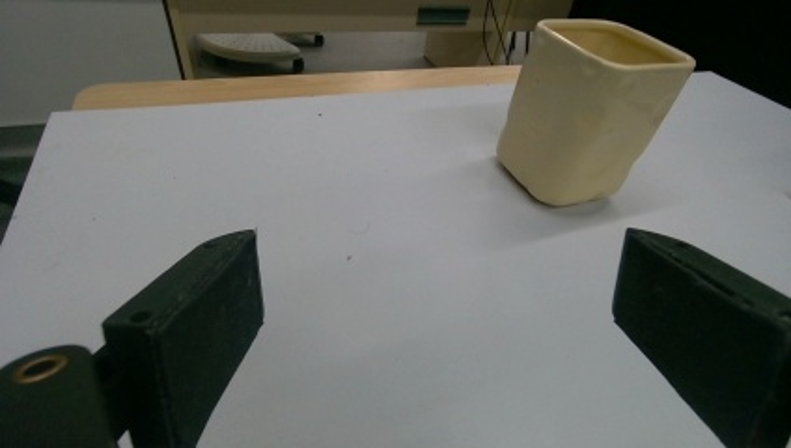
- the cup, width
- 9.6 cm
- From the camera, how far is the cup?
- 22.7 cm
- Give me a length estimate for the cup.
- 13.7 cm
